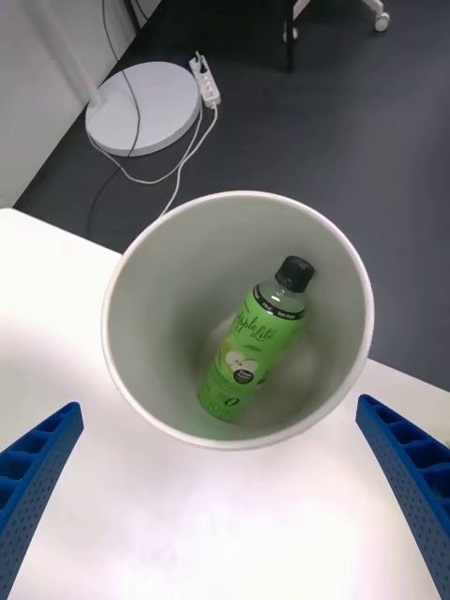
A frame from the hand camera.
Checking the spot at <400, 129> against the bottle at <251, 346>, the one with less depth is the bottle at <251, 346>.
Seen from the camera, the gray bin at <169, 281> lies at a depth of 37.1 cm.
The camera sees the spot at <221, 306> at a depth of 47.7 cm.
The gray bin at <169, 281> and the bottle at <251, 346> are 10.4 cm apart.
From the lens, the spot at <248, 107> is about 164.0 cm away.
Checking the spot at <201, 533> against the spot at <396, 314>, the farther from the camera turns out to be the spot at <396, 314>.
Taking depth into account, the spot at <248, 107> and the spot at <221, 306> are 146.5 cm apart.
